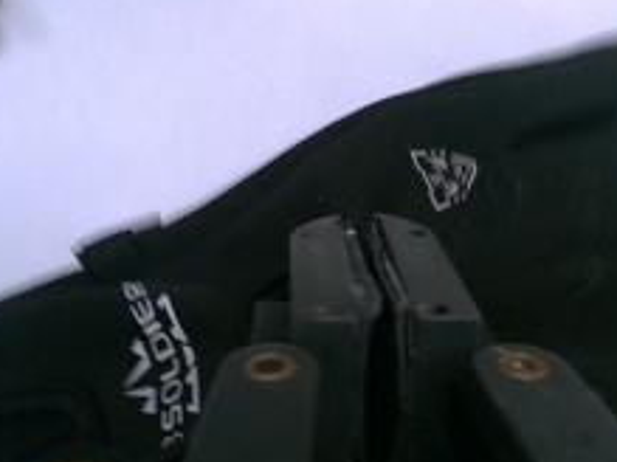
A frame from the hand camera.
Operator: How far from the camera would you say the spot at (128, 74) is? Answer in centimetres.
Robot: 19.2cm
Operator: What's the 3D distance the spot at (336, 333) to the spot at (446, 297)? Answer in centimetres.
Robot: 1.7cm
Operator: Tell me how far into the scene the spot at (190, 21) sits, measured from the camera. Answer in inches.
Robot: 8.0in
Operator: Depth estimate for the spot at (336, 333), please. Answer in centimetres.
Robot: 7.8cm
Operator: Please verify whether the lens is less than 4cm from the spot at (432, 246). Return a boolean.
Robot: false
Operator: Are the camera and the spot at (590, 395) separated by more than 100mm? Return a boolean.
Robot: false
